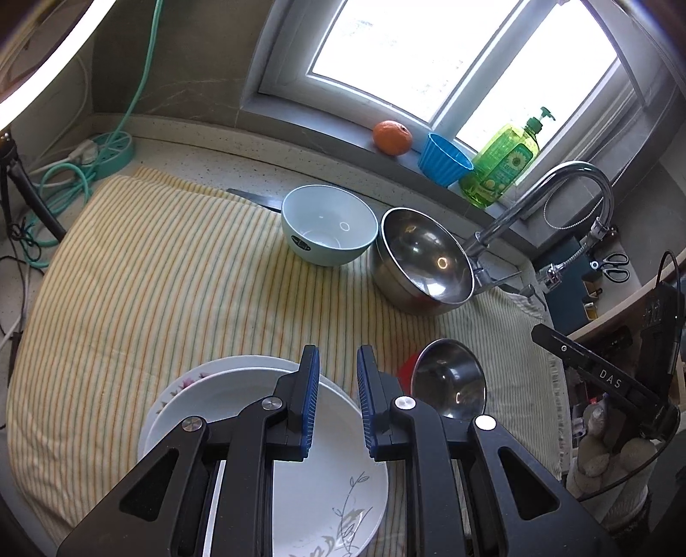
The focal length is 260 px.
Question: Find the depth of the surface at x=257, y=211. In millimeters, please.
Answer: The camera is 318 millimeters from the surface at x=257, y=211.

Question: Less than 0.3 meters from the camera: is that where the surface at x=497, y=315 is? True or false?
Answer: False.

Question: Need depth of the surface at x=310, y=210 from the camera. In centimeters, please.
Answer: Close to 30.2 centimeters.

